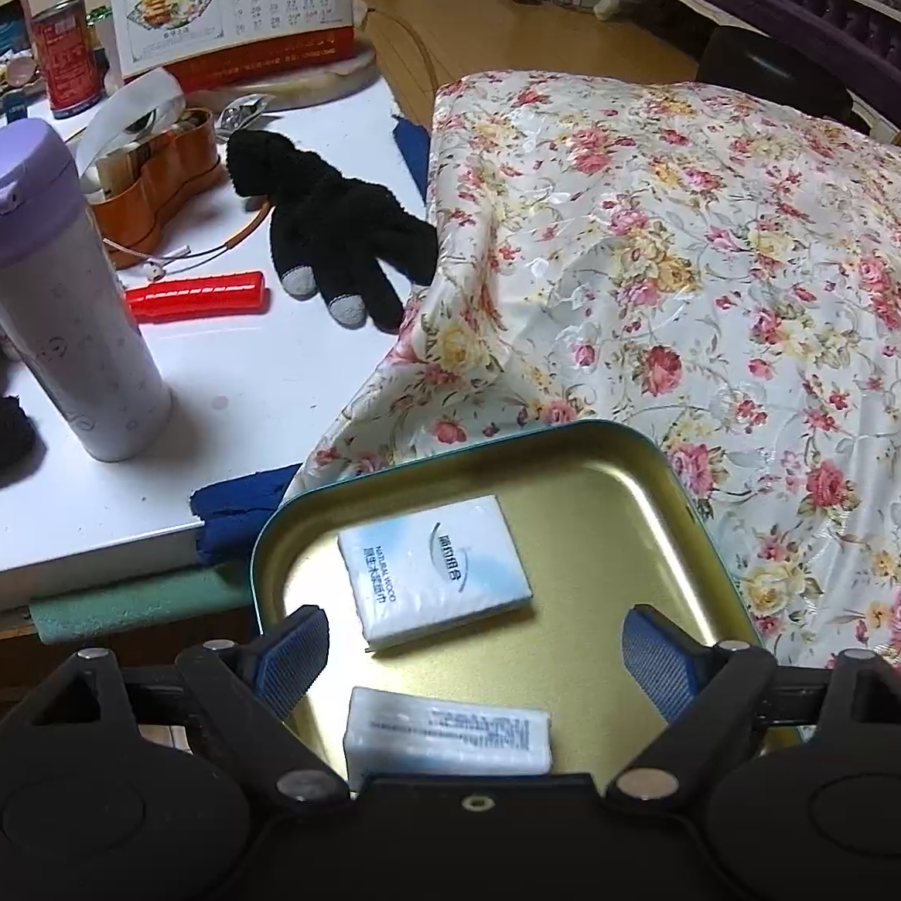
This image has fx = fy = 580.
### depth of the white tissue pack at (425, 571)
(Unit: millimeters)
Somewhere near 231 mm.

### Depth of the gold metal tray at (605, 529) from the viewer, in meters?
Its depth is about 0.278 m.

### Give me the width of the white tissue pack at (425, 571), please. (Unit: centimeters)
Just about 6.9 cm.

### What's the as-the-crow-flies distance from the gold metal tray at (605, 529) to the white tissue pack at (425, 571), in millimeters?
The distance is about 97 mm.

